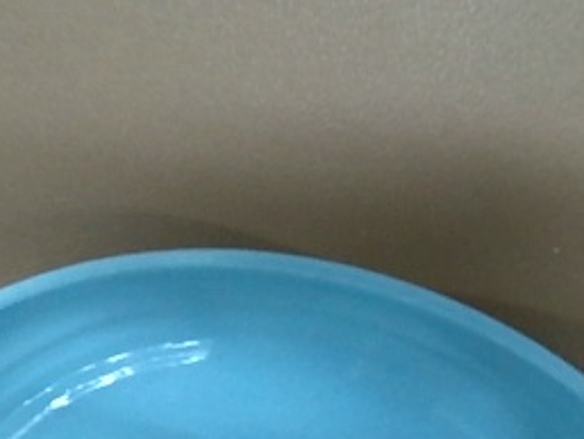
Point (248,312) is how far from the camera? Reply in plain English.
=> It's about 6.3 in away.
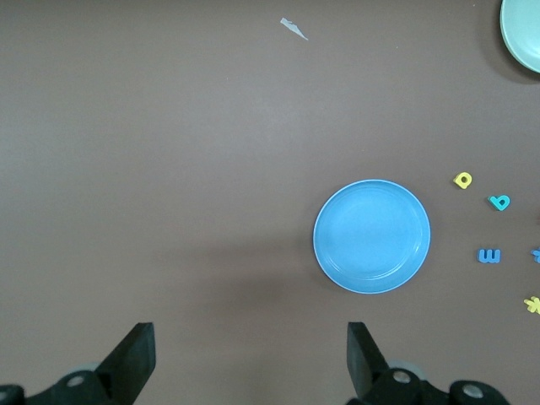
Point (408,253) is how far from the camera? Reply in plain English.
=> It's about 22.3 in away.
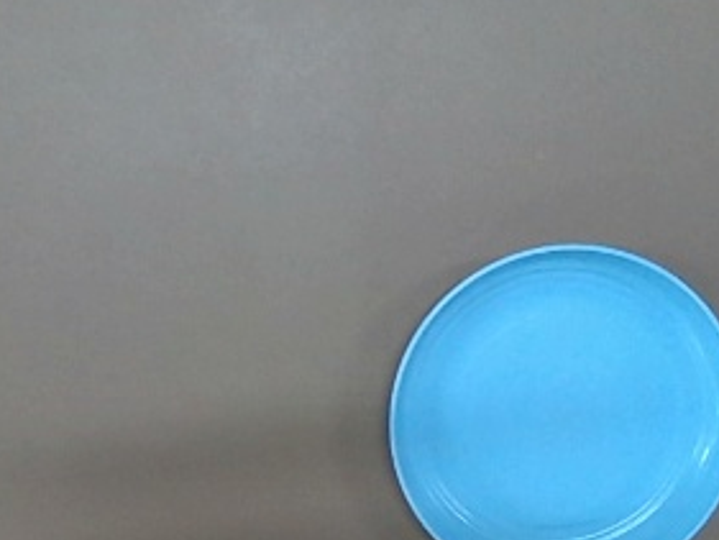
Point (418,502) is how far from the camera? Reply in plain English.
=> It's about 22.0 in away.
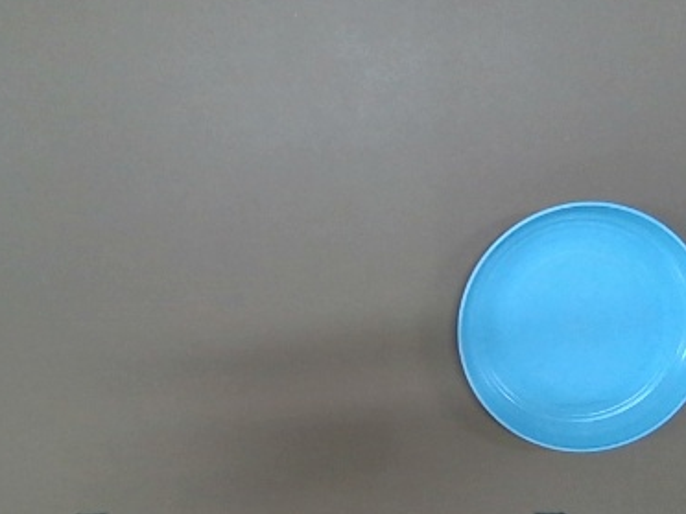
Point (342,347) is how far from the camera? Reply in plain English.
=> It's about 22.7 in away.
